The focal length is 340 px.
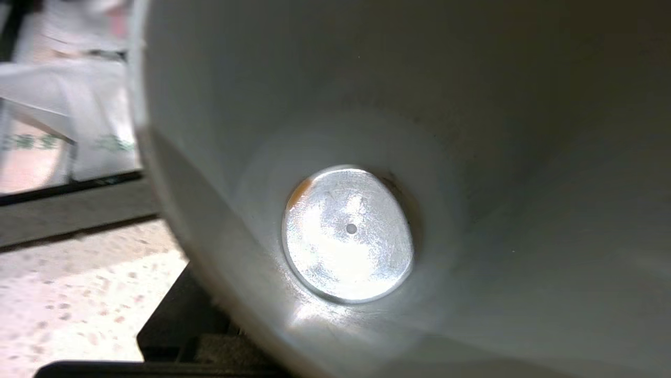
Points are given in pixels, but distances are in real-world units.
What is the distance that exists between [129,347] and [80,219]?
0.215ft

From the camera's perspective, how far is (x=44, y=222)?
0.513 ft

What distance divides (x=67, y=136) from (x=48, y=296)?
7.9 cm

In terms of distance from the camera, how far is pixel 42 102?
0.165 m

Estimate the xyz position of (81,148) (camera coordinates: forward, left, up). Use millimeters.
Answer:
(160, 120, 21)

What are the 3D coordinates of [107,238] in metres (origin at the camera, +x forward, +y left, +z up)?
(0.179, 0.120, -0.023)

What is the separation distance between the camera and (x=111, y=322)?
165 mm

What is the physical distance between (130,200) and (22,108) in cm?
7.0

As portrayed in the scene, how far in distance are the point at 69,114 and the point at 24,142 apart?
0.032 meters

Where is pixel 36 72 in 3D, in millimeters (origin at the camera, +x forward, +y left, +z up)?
(171, 150, 61)

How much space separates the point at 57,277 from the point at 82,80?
0.101 metres

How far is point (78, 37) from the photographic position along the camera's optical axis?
0.193 m

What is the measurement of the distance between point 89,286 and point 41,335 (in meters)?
0.027

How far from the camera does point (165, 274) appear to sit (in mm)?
176

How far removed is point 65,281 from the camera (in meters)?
0.169

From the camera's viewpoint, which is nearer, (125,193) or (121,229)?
(125,193)

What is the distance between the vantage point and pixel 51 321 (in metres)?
0.162

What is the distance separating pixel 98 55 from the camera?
19.3 cm

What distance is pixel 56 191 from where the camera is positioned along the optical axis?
0.140 m
